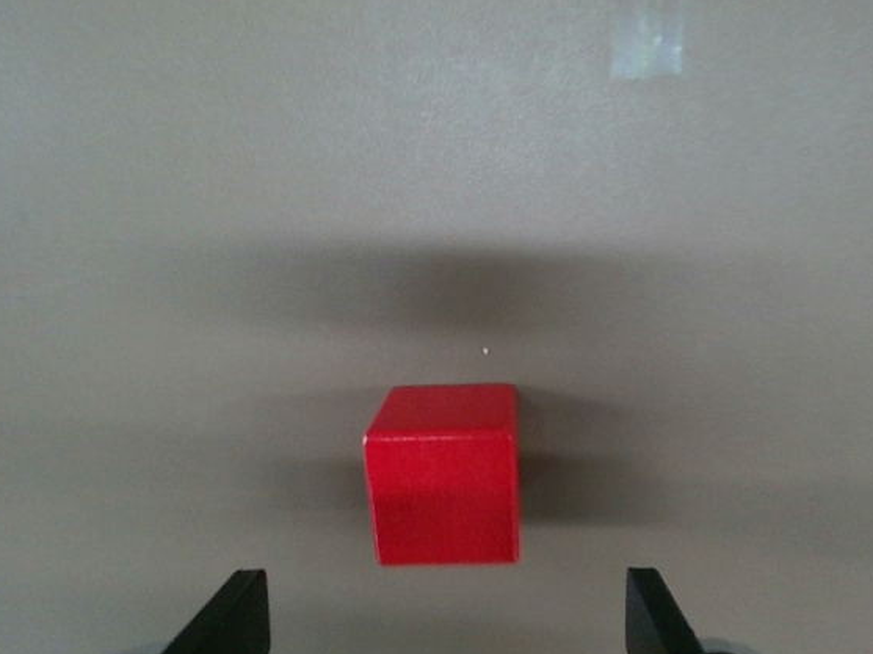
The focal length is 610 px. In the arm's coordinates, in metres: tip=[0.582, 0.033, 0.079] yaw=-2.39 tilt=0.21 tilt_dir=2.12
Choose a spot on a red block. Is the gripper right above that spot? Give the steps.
Red block: pixel (441, 441)
Where the gripper would land: (459, 507)
Gap right in the image ≈ -0.005 m
Gap up in the image ≈ 0.024 m
Image right, in the arm's axes = (cos(yaw), sin(yaw)) = (cos(-2.39), sin(-2.39)) = (-0.731, -0.683)
Image up, in the arm's axes = (-sin(yaw), cos(yaw)) = (0.683, -0.731)
Move = gap right × image right + gap up × image up = -0.005 × (-0.731, -0.683) + 0.024 × (0.683, -0.731) = (0.020, -0.014) m
Goal = tip + move = (0.582, 0.033) + (0.020, -0.014) = (0.602, 0.019) m
Distance to move = √(0.020² + (-0.014)²) = 0.024 m
Lined up (within 0.02 m)? 0.024 ≥ 0.02, so no
